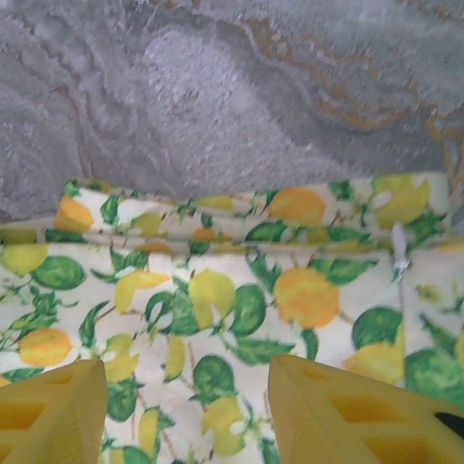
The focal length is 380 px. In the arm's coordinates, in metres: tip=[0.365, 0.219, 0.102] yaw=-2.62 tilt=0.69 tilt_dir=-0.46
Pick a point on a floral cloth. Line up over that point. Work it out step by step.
Floral cloth: pixel (184, 294)
Going straight down, the gripper lands at: (252, 336)
Gap right in the picture ≈ -0.030 m
Gap up in the picture ≈ 0.016 m
Picture right, in the arm's axes = (cos(yaw), sin(yaw)) = (cos(-2.62), sin(-2.62)) = (-0.867, -0.498)
Picture up, in the arm's axes = (-sin(yaw), cos(yaw)) = (0.498, -0.867)
Move = gap right * picture right + gap up * picture up = -0.030 * (-0.867, -0.498) + 0.016 * (0.498, -0.867) = (0.034, 0.001) m
New position = tip + move = (0.365, 0.219) + (0.034, 0.001) = (0.399, 0.220) m
Length of the move = sqrt(0.034^2 + 0.001^2) = 0.034 m
Already lined up (within 0.02 m)? 0.034 >= 0.02, so no
